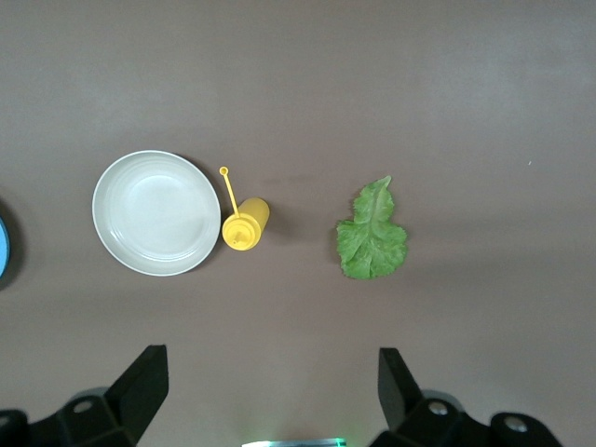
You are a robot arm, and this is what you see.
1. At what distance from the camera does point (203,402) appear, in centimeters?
65.9 cm
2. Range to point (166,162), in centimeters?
55.0 cm
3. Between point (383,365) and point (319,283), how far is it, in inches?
18.5 in
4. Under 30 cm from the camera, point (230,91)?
No
